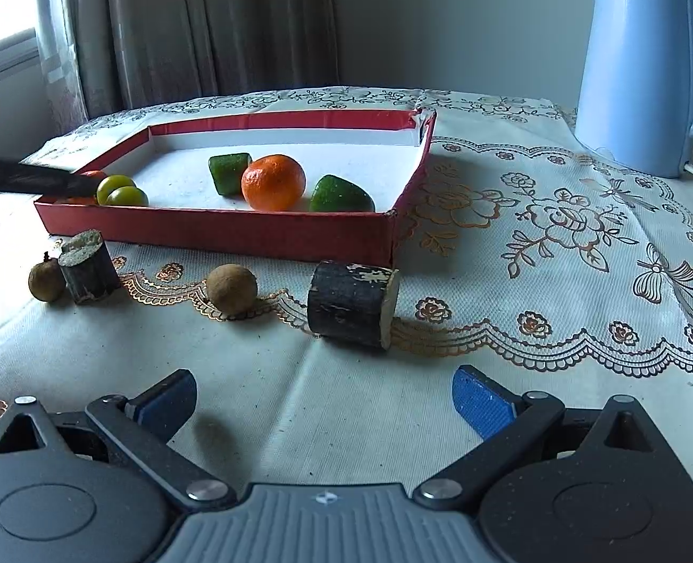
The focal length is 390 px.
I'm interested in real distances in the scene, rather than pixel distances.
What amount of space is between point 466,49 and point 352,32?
403mm

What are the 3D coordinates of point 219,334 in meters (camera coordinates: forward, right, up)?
(0.188, -0.062, -0.026)

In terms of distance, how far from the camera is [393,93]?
0.541 metres

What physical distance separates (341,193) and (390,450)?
152mm

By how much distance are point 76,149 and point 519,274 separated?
0.638 m

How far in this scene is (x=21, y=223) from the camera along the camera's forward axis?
31.7 cm

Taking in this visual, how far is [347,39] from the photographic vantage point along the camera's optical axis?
115.9 centimetres

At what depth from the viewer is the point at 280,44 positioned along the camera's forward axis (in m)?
1.088

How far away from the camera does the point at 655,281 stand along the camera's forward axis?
19.3cm

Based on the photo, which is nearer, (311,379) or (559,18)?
(311,379)

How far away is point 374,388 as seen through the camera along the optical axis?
0.160m

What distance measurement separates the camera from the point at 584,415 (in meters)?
0.082

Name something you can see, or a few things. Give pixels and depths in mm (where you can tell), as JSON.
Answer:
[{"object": "red-rimmed tray", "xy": [223, 235], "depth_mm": 226}, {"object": "blue electric kettle", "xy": [648, 67]}]

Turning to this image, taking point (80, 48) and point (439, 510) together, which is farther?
point (80, 48)

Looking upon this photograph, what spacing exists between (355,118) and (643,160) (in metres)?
0.312

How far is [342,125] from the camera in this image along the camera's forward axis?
356 mm

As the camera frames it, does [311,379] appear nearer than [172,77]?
Yes

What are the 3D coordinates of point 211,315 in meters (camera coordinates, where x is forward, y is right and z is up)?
(0.199, -0.070, -0.018)
